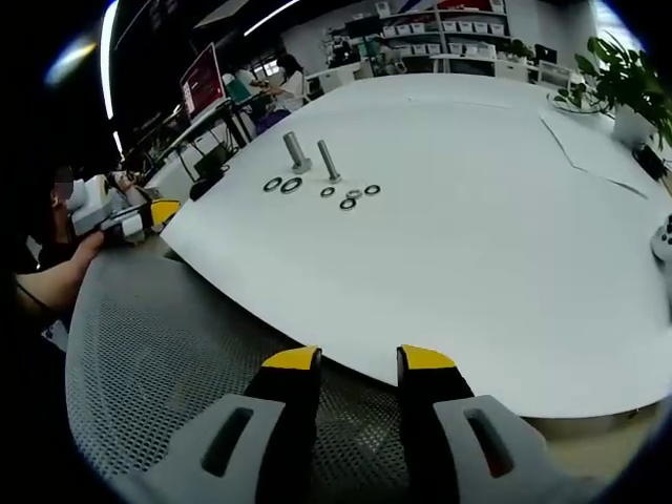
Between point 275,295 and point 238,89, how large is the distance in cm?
228.8

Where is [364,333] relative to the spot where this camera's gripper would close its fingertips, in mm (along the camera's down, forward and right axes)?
(5, 25, -1)

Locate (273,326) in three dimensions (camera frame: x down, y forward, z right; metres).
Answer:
(0.066, 0.176, -0.067)

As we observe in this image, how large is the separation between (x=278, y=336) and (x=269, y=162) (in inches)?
15.03

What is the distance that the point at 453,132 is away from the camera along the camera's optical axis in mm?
301

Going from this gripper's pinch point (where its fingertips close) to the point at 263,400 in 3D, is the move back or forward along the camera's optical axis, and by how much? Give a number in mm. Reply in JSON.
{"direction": "back", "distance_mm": 69}

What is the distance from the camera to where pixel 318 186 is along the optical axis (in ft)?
0.96

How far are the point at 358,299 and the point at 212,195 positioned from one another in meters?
0.45

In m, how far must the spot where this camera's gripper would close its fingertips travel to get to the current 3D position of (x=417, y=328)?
0.04

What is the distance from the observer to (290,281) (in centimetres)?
20.3

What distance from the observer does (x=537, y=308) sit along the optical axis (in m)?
0.12

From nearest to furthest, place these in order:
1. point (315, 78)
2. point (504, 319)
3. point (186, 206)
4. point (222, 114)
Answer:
point (504, 319)
point (186, 206)
point (222, 114)
point (315, 78)

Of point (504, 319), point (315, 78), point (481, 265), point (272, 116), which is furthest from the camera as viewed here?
point (315, 78)

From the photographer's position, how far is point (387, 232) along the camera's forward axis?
206 mm

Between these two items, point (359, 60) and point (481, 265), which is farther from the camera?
point (359, 60)

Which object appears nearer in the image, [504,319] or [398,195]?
[504,319]

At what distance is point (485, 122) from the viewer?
12.08 inches

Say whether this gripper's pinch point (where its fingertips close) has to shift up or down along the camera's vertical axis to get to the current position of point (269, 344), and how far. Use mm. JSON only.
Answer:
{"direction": "down", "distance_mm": 26}

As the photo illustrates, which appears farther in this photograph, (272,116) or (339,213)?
(272,116)

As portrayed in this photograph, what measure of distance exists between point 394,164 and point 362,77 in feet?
12.83

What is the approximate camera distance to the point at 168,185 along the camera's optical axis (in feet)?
4.77

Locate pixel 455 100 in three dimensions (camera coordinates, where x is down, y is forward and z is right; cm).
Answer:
(-37.3, 41.4, 26.0)

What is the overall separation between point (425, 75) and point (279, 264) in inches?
40.83

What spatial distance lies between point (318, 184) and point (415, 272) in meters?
0.19

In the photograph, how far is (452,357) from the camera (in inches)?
4.83

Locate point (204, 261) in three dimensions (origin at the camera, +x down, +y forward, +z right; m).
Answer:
(0.018, 0.273, -0.214)

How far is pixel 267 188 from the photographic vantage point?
1.127ft
